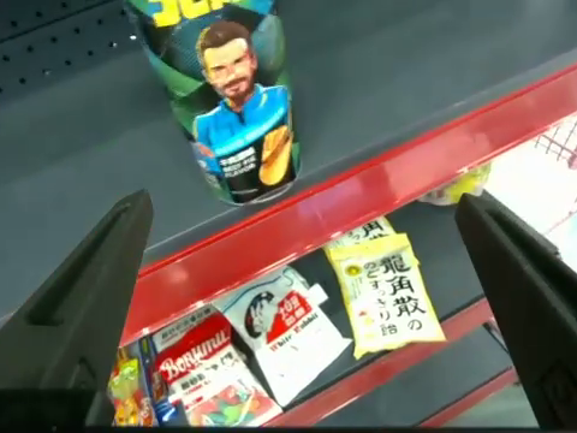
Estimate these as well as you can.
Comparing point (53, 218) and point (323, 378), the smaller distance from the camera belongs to point (53, 218).
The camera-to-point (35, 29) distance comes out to 0.38 m.
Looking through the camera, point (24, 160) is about 0.33 m away.
